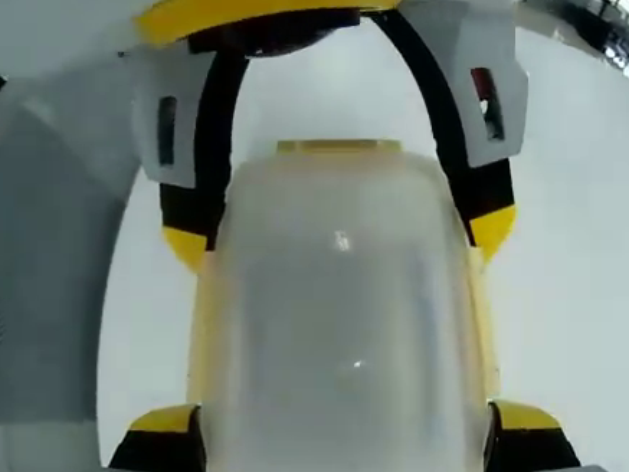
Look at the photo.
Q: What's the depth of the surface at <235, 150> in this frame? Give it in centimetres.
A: Looks like 25.5 cm.
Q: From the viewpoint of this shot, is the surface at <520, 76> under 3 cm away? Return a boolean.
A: False
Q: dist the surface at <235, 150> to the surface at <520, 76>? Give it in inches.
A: That's roughly 9.1 in.
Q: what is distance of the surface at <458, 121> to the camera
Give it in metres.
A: About 0.075 m.
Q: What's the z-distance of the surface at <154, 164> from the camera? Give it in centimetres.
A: I'd estimate 9.2 cm.
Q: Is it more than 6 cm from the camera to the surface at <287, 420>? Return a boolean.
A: True
